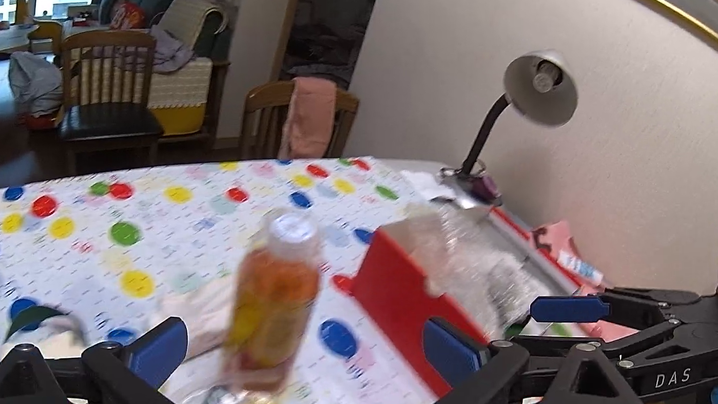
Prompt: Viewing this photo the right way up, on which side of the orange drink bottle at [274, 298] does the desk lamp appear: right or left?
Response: right

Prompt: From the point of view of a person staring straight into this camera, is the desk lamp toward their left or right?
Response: left

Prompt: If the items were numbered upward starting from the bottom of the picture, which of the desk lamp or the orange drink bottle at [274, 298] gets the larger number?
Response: the desk lamp

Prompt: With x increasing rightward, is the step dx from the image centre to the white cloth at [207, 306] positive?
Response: no

